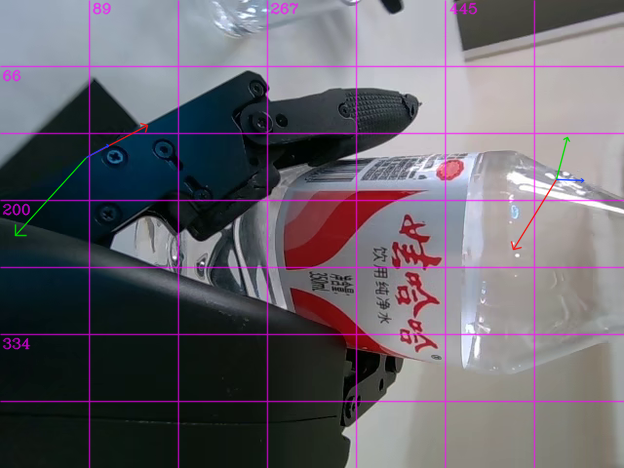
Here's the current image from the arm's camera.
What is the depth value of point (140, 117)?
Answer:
21 centimetres
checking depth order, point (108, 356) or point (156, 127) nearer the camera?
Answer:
point (108, 356)
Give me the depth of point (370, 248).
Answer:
8 centimetres
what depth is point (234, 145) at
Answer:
8 centimetres
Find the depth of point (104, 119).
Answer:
19 centimetres
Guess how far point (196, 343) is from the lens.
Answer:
6 centimetres
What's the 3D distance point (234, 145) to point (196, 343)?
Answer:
4 centimetres
